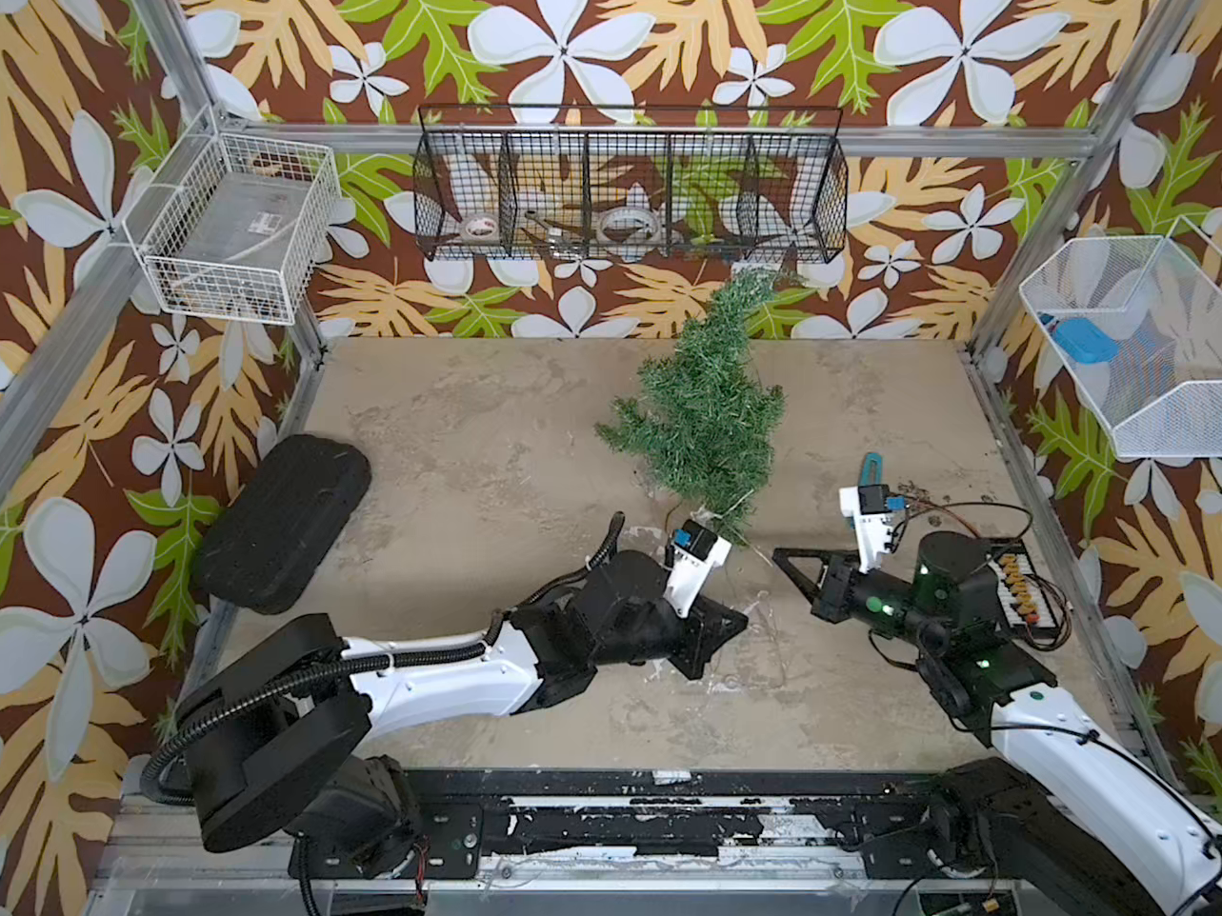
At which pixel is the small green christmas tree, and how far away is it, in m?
(702, 419), 0.790 m
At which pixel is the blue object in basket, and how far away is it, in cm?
(1088, 342), 87.4 cm
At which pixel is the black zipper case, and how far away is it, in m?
(290, 504), 0.956 m
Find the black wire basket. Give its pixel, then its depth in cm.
(611, 182), 98.6 cm
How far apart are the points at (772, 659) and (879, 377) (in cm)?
54.3
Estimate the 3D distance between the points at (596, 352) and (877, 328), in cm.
50.7
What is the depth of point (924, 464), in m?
1.083
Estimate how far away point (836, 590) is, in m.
0.709
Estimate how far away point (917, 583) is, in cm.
65.8
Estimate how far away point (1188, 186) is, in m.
0.823
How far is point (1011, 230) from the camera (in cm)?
109.0
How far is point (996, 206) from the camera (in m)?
1.058
